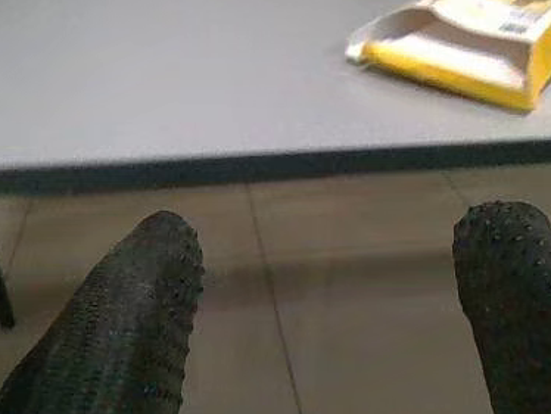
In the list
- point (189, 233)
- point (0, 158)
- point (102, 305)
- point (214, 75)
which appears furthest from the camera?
point (214, 75)

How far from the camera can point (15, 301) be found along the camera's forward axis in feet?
3.766

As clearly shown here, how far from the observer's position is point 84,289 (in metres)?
0.077

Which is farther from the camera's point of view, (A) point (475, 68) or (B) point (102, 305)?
(A) point (475, 68)

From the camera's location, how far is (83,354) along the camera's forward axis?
2.55 inches

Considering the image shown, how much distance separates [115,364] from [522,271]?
0.053 m

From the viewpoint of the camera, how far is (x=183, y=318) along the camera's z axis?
0.296ft

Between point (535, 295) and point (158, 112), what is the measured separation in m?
0.275

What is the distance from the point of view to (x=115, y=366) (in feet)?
0.213

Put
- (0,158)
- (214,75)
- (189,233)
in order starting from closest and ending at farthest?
1. (189,233)
2. (0,158)
3. (214,75)

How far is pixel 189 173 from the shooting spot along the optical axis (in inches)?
11.52

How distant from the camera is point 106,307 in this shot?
0.234 feet

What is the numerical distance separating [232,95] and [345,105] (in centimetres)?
6.5

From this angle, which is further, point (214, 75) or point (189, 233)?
point (214, 75)

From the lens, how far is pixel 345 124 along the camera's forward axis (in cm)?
31.8

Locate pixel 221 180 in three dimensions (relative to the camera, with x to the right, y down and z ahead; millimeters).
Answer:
(-26, -13, 298)

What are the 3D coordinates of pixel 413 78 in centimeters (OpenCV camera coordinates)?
(8.4, -7.8, 36.4)

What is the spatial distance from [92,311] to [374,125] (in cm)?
26.3

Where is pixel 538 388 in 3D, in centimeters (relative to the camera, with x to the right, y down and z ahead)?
(3.1, 2.1, 7.1)

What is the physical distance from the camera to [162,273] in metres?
0.083

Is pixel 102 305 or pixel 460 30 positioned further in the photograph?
pixel 460 30

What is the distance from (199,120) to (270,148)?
0.047 m

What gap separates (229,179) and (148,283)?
221 millimetres
